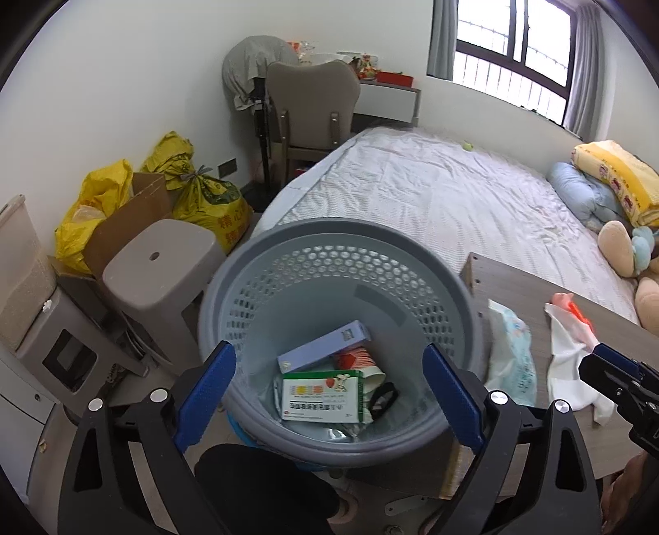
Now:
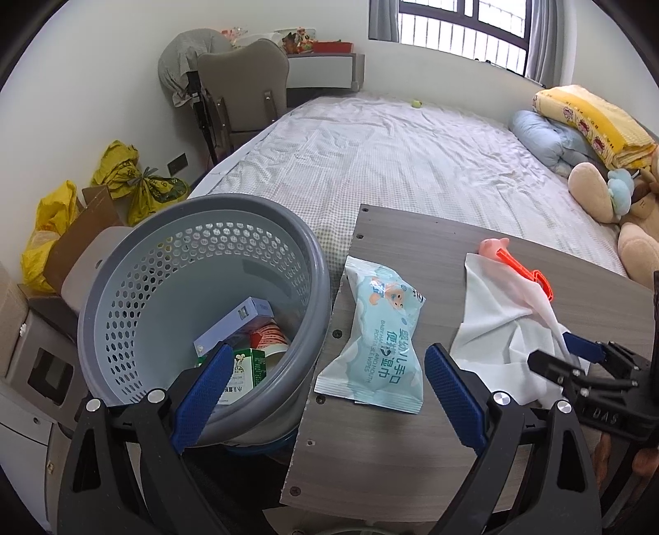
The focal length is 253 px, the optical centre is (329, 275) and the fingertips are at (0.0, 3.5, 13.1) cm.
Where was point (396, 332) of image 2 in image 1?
[528, 357]
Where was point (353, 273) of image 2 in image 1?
[497, 313]
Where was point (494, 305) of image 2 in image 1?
[570, 342]
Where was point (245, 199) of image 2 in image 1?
[383, 229]
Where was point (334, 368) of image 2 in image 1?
[495, 380]
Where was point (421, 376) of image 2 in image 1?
[537, 387]
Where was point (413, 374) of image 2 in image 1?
[533, 385]
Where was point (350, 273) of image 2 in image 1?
[494, 313]
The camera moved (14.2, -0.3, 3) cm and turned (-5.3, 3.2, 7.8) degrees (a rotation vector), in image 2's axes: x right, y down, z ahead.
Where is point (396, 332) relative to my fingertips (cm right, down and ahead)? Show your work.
Match in image 1: (528, 357)
Lens distortion: too large to triangulate
Estimated depth ≈ 16.1 cm
Right of the camera ≈ 4.5 cm
Down from the camera ≈ 3.8 cm
Offset = (right, down, depth) - fingertips = (4.5, 3.8, 16.1) - (0.0, 3.5, 13.1) = (4.5, 0.3, 3.0) cm
Between the fingers? no
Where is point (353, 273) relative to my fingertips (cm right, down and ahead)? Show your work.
Match in image 1: (497, 313)
Lens distortion: too large to triangulate
Estimated depth ≈ 19.4 cm
Right of the camera = (x - centre x) * depth / focal length = (353 - 329) * 19.4 / 253 = 1.8 cm
Down from the camera = (y - centre y) * depth / focal length = (273 - 275) * 19.4 / 253 = -0.2 cm
Offset = (right, down, depth) - fingertips = (1.8, -0.2, 19.4) - (0.0, 3.5, 13.1) = (1.8, -3.7, 6.3) cm
Between the fingers? no
